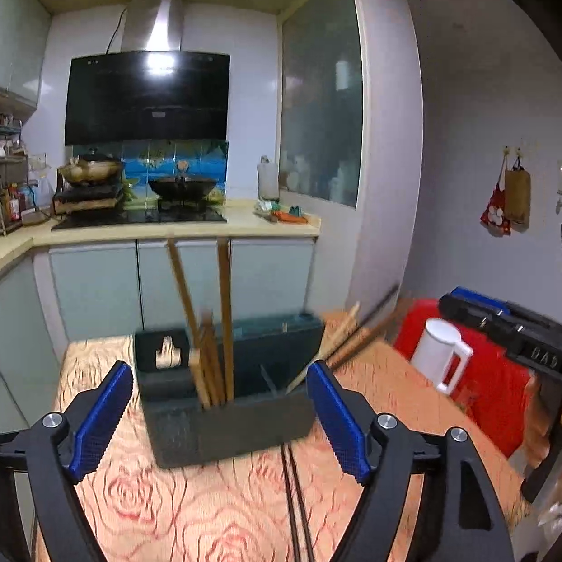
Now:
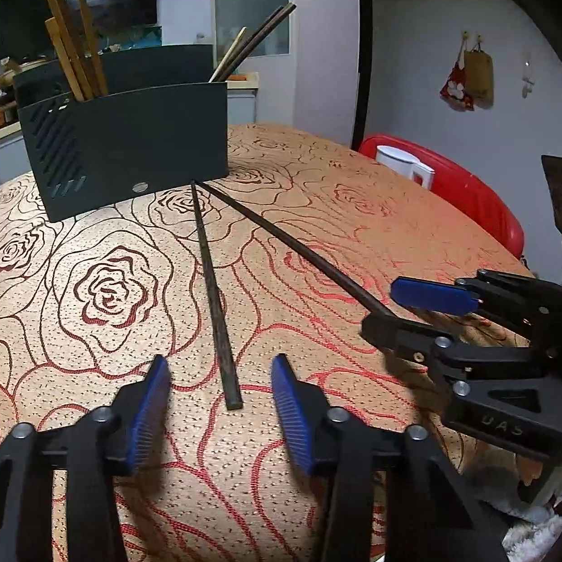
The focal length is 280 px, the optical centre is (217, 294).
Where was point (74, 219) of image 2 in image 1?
[183, 474]
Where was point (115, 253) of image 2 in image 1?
[231, 530]
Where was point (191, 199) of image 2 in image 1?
[282, 473]
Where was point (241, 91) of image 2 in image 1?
[302, 237]
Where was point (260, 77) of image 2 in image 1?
[322, 224]
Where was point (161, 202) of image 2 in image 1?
[259, 474]
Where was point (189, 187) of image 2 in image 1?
[279, 454]
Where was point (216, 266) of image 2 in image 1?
[301, 549]
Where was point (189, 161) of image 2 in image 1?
[284, 435]
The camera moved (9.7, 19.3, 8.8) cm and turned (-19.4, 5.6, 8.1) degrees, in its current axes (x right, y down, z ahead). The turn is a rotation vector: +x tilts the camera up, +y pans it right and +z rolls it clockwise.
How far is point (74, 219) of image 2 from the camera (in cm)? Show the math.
Same point in image 1: (183, 474)
Lens distortion: too large to triangulate
Estimated depth ~ 24.7 cm
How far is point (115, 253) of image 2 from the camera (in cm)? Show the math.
Same point in image 1: (231, 530)
Lens distortion: too large to triangulate
Estimated depth ~ 20.1 cm
